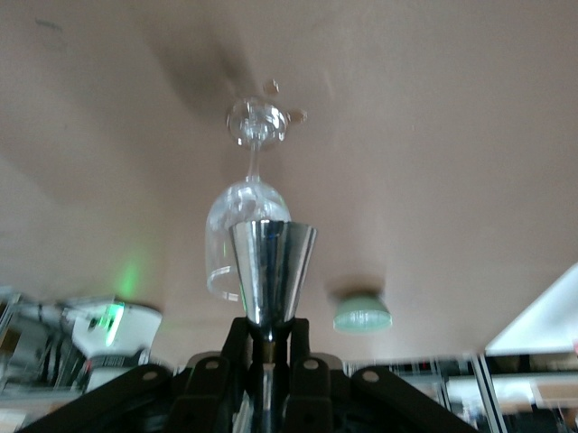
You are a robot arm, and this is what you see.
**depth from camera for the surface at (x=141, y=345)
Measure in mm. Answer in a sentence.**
It's roughly 825 millimetres from the lens.

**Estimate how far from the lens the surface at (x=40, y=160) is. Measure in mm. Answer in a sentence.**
The depth is 437 millimetres.

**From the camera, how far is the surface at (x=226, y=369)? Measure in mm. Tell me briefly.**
Around 117 millimetres.

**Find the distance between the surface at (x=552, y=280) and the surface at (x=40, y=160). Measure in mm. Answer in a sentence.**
They're about 961 millimetres apart.

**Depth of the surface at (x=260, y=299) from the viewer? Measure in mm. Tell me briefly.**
Roughly 151 millimetres from the viewpoint.

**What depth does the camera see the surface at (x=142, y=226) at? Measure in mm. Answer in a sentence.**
It's 564 millimetres away.

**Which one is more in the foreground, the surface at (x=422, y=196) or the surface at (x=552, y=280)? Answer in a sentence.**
The surface at (x=422, y=196) is nearer the lens.

